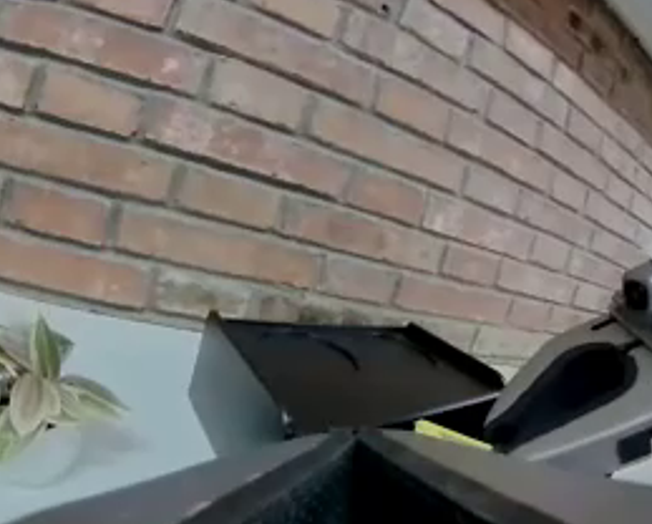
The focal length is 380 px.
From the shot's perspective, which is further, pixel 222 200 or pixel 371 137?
pixel 371 137

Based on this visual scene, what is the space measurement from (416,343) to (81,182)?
1.291ft

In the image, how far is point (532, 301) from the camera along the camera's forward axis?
2.055ft

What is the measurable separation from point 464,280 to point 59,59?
587mm

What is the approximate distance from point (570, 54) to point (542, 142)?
0.577 ft

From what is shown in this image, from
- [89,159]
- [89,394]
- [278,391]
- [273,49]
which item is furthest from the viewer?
[273,49]

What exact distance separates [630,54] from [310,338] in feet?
2.772

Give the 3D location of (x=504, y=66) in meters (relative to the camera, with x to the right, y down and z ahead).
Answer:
(0.265, -0.289, 0.486)

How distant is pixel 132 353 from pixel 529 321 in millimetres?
630

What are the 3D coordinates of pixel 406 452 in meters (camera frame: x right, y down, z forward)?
(0.022, 0.053, 0.098)

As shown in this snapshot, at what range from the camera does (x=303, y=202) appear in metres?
0.438

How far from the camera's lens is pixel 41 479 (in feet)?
0.578

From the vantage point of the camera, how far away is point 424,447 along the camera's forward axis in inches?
3.96

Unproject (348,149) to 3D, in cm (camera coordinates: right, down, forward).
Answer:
(2.7, -13.4, 44.0)

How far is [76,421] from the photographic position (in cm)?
15.9

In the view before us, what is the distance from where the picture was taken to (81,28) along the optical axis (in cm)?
31.0

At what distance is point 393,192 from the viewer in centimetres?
47.5

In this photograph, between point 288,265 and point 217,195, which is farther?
point 288,265

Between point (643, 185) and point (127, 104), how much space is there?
0.985 m

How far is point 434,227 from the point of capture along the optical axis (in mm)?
511

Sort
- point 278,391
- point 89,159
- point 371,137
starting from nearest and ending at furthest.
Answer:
point 278,391 → point 89,159 → point 371,137

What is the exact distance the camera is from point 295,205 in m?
0.436

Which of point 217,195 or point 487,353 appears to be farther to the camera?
point 487,353
